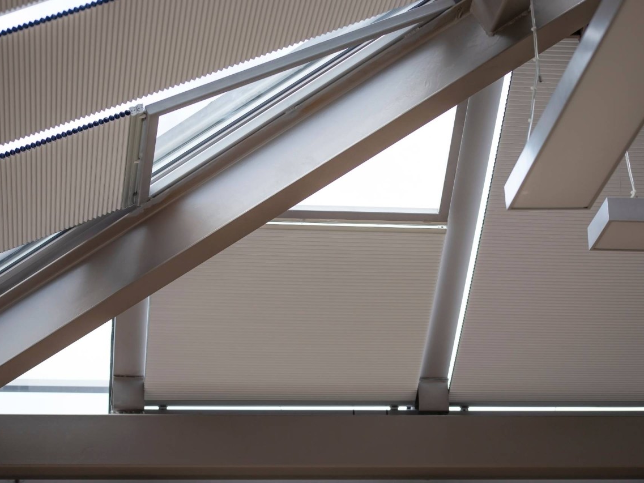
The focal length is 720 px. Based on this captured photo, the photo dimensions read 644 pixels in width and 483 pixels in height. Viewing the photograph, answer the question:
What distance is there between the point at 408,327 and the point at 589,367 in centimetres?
201

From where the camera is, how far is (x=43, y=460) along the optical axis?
6506mm

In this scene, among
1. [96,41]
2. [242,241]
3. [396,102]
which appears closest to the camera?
[96,41]

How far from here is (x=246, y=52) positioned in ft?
12.9

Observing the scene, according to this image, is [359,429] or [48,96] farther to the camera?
[359,429]

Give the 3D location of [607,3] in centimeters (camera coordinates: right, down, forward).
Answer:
(104, -87, 260)

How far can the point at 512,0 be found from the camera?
415 cm

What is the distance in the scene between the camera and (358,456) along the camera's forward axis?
6.87 m

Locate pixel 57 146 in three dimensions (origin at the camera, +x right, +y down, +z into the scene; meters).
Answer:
(-1.51, -0.54, 4.11)

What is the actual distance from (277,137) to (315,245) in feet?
5.59

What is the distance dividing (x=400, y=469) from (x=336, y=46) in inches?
170

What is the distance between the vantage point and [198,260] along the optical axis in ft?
15.6

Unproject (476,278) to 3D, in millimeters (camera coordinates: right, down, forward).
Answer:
(1431, 342, 6642)

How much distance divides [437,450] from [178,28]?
4.90 metres

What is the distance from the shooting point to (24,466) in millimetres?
6472

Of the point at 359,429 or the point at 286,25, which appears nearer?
the point at 286,25

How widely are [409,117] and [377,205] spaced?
1.96 metres

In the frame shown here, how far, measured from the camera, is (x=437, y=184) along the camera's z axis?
6155 mm

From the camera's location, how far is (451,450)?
6.99 meters

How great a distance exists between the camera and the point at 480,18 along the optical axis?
437cm

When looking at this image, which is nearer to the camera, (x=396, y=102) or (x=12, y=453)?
(x=396, y=102)

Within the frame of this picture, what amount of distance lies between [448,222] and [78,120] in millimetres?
3380

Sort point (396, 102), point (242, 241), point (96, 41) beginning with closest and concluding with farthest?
point (96, 41) → point (396, 102) → point (242, 241)
